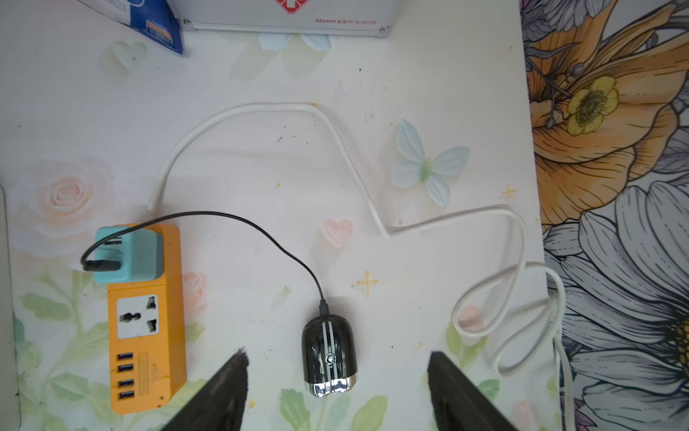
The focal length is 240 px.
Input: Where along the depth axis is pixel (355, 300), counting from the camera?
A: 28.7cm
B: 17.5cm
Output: A: 28.7cm
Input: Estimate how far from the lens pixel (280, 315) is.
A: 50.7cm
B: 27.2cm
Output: B: 27.2cm
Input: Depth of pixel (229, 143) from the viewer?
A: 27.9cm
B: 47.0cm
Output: A: 27.9cm
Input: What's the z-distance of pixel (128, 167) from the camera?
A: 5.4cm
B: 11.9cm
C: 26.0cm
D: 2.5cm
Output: C: 26.0cm
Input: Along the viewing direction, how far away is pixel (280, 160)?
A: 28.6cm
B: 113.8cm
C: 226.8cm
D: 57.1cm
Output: A: 28.6cm
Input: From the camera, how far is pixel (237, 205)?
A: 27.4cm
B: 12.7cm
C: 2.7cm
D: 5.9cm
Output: A: 27.4cm
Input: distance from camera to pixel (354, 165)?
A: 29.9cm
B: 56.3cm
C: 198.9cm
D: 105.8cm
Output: A: 29.9cm
